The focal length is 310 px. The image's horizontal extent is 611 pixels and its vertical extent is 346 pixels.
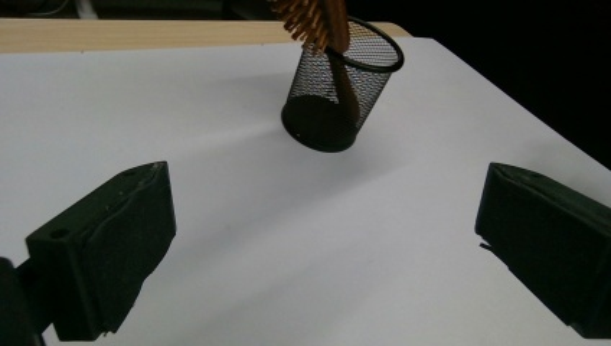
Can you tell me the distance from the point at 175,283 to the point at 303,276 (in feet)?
0.272

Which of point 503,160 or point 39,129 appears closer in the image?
point 39,129

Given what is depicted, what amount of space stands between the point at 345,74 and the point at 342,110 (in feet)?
0.118

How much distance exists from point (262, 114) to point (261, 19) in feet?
2.433

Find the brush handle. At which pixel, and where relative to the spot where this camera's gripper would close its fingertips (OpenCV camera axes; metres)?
(345, 87), offset (0.022, -0.072, 0.144)

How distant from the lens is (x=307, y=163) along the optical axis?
0.954 ft

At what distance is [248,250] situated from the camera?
0.218 meters

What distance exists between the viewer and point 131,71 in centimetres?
30.0

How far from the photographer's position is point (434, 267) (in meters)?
0.257

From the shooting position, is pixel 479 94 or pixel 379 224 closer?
pixel 379 224

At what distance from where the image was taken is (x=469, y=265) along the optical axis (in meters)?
0.269

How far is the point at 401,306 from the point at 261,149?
6.75 inches

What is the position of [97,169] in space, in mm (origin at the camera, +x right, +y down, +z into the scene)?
(-149, -3, 223)

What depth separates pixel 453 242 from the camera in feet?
0.925

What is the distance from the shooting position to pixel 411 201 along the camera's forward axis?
0.986ft

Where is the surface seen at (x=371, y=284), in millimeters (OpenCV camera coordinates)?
(48, 82, 230)

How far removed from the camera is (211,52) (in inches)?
14.23
